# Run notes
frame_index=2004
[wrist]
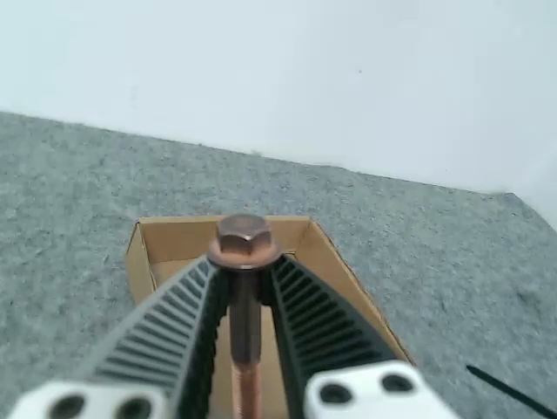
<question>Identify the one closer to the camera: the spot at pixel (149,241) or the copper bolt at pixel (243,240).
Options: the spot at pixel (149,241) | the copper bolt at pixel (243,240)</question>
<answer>the copper bolt at pixel (243,240)</answer>
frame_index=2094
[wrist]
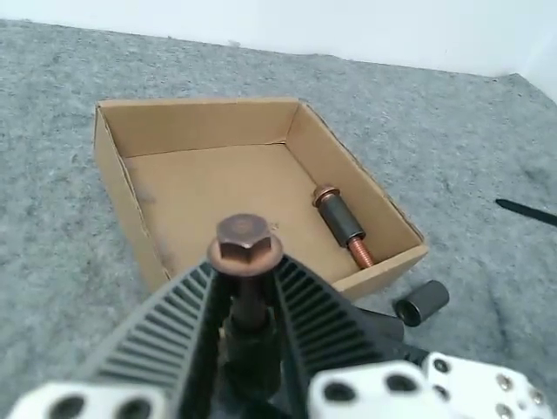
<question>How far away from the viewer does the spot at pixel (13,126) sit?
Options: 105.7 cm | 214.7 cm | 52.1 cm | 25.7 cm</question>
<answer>25.7 cm</answer>
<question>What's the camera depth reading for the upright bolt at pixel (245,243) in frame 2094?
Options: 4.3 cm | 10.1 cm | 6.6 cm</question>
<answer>10.1 cm</answer>
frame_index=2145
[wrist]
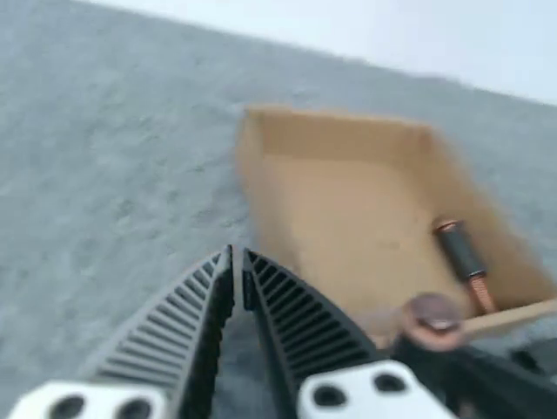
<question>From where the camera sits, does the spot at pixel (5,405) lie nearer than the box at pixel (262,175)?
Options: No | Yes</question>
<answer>Yes</answer>
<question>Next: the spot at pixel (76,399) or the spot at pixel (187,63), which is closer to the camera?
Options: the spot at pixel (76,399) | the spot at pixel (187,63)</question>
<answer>the spot at pixel (76,399)</answer>
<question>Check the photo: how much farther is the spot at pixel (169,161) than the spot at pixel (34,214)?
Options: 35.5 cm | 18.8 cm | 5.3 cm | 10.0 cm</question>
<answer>5.3 cm</answer>
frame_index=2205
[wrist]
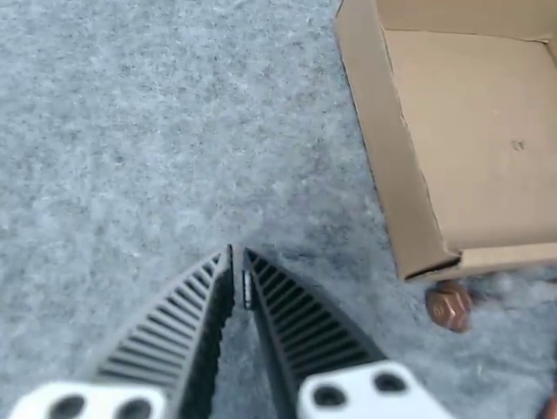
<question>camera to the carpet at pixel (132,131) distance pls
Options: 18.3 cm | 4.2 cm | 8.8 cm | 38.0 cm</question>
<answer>18.3 cm</answer>
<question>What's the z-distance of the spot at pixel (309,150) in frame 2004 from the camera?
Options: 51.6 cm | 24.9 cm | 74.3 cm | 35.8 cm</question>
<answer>51.6 cm</answer>
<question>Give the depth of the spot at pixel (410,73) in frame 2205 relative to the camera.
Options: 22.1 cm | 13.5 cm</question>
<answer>22.1 cm</answer>
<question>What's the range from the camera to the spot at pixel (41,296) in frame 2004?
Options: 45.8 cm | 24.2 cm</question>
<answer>24.2 cm</answer>
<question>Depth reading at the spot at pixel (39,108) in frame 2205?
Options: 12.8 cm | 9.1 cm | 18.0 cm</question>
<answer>18.0 cm</answer>
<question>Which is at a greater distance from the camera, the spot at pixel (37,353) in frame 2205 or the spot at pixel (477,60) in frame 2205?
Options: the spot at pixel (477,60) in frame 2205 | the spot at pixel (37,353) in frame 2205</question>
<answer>the spot at pixel (477,60) in frame 2205</answer>
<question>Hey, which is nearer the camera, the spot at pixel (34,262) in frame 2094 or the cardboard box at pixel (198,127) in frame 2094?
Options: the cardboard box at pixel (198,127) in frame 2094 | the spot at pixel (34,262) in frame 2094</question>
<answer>the spot at pixel (34,262) in frame 2094</answer>
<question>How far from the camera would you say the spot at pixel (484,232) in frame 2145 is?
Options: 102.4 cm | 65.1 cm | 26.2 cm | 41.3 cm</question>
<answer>26.2 cm</answer>
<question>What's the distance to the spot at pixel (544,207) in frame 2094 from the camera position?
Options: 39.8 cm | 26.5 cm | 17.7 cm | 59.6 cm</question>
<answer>39.8 cm</answer>
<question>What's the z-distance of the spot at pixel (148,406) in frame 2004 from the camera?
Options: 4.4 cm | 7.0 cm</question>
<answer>7.0 cm</answer>
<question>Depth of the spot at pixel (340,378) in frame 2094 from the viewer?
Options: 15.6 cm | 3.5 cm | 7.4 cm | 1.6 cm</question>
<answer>7.4 cm</answer>
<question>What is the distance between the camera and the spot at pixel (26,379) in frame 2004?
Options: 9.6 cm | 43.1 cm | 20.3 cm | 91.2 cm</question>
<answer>20.3 cm</answer>
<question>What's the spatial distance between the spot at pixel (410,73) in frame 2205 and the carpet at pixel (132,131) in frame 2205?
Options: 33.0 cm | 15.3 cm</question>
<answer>15.3 cm</answer>
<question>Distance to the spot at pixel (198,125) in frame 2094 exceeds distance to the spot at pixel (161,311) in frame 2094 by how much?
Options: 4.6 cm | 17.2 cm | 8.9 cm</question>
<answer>17.2 cm</answer>
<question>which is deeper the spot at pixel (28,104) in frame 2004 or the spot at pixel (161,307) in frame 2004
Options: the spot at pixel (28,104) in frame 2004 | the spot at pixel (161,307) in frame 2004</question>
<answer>the spot at pixel (28,104) in frame 2004</answer>
